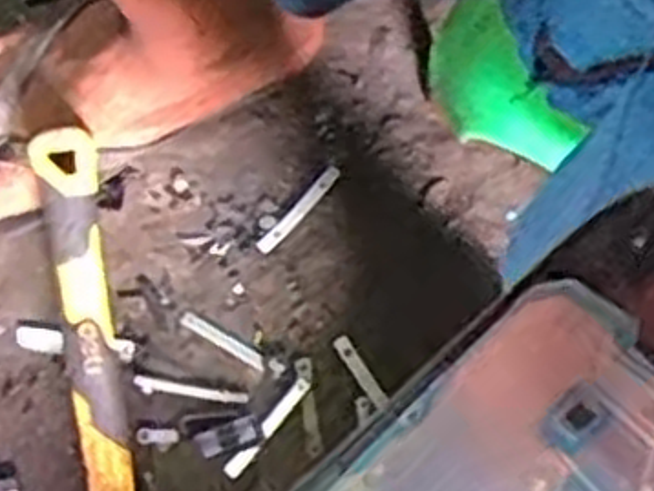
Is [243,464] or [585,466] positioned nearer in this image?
[585,466]

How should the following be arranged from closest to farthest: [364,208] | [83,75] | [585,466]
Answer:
[585,466] < [83,75] < [364,208]

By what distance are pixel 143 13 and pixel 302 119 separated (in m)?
0.169

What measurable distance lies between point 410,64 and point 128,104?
7.32 inches

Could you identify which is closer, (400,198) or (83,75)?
(83,75)

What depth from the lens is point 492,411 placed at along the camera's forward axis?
0.638ft

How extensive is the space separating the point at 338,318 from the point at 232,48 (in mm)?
175

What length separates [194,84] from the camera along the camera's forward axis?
25.57 inches

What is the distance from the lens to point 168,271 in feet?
2.358

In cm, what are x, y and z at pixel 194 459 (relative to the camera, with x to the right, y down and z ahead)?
(-7.5, 12.1, 68.9)

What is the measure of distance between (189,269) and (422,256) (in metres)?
0.138

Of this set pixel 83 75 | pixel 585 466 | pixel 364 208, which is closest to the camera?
pixel 585 466

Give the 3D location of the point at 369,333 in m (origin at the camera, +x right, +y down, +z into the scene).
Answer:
(0.025, 0.051, 0.717)

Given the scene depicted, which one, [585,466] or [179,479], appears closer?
[585,466]

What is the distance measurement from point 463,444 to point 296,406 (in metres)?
0.511

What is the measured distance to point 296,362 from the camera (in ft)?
2.328

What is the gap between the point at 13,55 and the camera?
692 millimetres

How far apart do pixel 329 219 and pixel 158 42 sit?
16.8 centimetres

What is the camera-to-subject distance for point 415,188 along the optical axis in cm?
73.7

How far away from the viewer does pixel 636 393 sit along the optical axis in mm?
172

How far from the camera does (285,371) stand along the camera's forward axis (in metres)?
0.708

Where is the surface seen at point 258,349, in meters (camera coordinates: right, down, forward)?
(-0.040, 0.061, 0.712)

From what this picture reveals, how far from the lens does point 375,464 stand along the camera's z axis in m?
0.210
